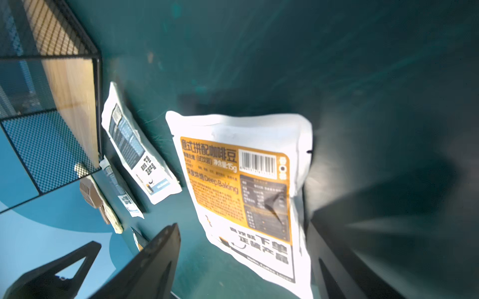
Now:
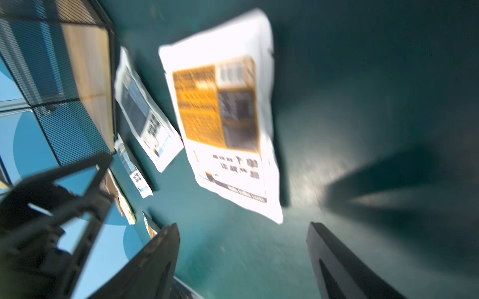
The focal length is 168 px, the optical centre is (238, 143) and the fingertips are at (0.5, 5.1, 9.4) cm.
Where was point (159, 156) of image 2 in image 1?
[153, 192]
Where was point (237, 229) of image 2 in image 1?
[239, 273]
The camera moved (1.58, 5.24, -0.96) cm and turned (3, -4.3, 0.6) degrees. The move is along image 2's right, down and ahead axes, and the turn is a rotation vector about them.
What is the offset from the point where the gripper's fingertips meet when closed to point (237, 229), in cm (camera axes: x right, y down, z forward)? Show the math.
Same point in image 1: (239, 273)
Lens distortion: small
Without the rotation = (239, 273) rotated by (-3, 4.3, -0.6) degrees = (253, 288)
Disparity in y = 288 − 229 = 59 px
Pixels from centre = 288 − 143 = 145 px
Depth = (focal length × move down − pixels from centre × move ahead) / disparity = (168 × 5.24 − 145 × (-0.96)) / 59 = (880.32 − (-139.2)) / 59 = 1019.52 / 59 = 17.3 cm
Right of the camera ≈ -0.1 cm
Down from the camera ≈ 8.2 cm
Offset = (right, down, depth) − fingertips = (-0.1, 8.2, 17.3) − (0.5, 5.1, 9.4) = (-0.6, 3.1, 7.9) cm
Would the fingertips close on that exact spot? no
